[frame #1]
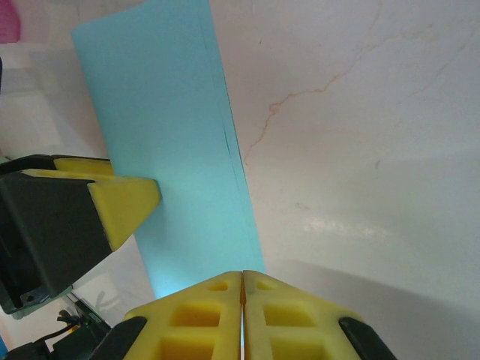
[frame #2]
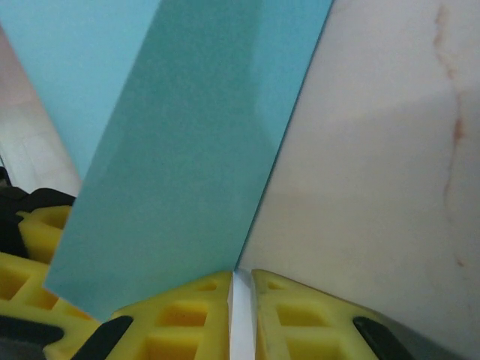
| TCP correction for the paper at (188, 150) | 1.1 cm to the left / 5.1 cm up. |
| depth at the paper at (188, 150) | 5.9 cm. |
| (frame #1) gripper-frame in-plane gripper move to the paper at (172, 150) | 3.9 cm to the left / 1.4 cm up. |
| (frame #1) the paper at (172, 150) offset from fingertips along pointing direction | 8.2 cm. |
